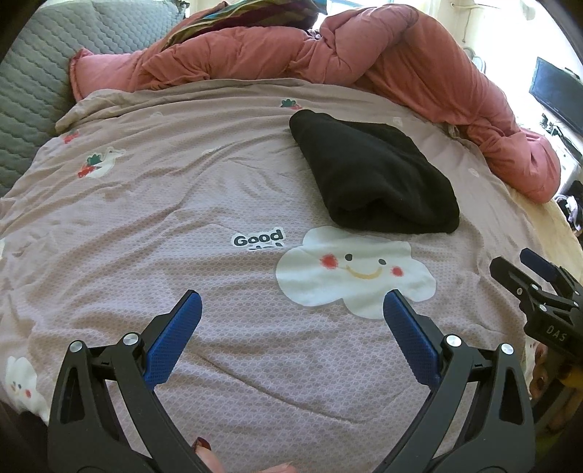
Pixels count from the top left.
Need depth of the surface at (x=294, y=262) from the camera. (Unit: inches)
7.5 in from the camera.
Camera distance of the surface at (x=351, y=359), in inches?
It's 5.5 in away.
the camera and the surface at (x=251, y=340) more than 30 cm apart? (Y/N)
N.
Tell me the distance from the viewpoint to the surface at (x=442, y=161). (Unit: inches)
About 15.6 in from the camera.
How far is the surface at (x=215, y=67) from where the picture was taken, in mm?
443 mm.
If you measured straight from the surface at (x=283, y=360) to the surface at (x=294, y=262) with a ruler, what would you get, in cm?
I get 8.2 cm.
